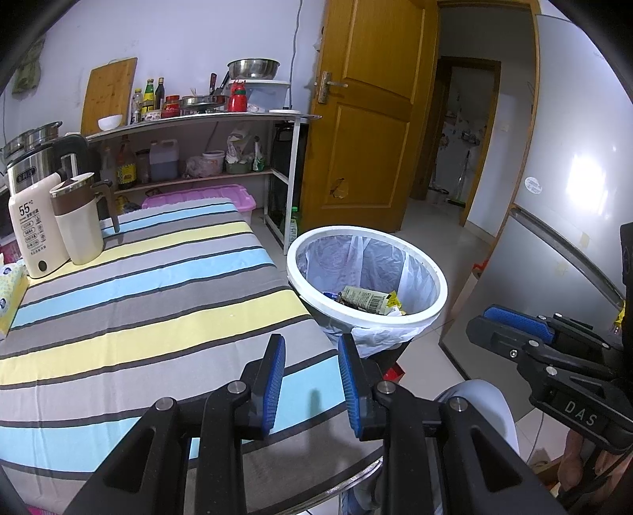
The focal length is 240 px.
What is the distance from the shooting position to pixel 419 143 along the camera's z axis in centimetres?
134.5

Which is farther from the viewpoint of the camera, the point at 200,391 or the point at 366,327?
the point at 366,327

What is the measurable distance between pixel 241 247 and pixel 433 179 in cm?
320.0

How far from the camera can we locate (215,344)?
209 millimetres

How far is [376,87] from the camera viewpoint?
100.8cm

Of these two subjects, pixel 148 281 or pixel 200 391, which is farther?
pixel 148 281

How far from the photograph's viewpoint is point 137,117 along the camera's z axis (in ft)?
2.65

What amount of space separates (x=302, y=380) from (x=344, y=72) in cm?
133.8

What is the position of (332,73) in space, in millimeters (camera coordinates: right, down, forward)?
(91, -1009, 889)

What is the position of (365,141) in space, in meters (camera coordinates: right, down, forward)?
(0.294, -0.772, 1.209)

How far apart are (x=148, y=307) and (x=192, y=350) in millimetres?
88

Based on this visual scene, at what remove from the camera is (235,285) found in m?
0.28

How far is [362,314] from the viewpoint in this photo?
0.26 metres

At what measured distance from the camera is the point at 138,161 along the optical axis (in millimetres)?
910

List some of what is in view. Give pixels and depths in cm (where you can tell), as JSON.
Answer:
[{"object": "fridge", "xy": [569, 190]}, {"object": "striped table", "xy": [130, 285], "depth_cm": 25.1}]

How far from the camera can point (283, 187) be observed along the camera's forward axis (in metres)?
1.26

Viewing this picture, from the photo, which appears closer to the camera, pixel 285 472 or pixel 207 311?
pixel 285 472

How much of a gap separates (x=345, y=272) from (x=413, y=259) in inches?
5.22
